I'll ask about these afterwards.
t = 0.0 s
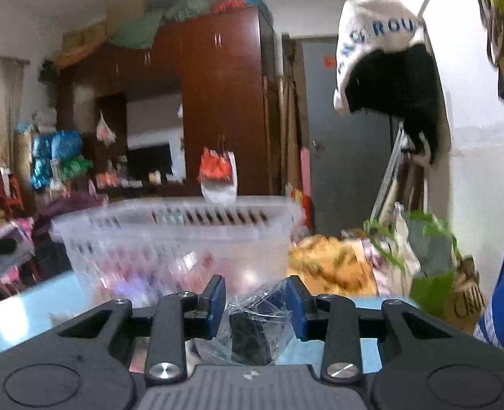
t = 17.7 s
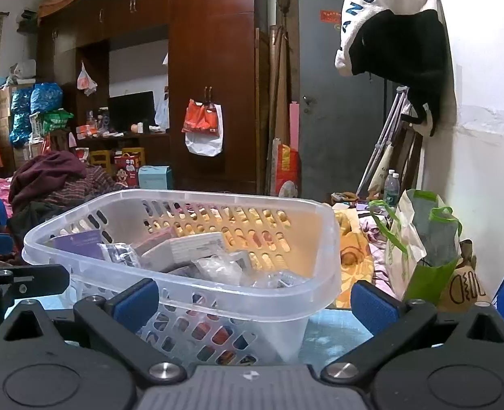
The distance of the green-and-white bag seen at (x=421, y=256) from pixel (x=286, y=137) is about 2.200 metres.
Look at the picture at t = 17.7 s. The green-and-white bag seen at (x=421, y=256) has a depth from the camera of 0.616 metres.
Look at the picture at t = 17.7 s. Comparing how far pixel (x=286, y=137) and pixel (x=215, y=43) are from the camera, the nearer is pixel (x=215, y=43).
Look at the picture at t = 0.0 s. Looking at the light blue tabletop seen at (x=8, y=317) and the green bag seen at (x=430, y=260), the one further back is the green bag.
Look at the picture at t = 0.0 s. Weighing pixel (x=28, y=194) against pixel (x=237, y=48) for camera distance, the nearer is pixel (x=237, y=48).
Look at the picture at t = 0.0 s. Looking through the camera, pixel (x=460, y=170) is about 0.942 metres away.
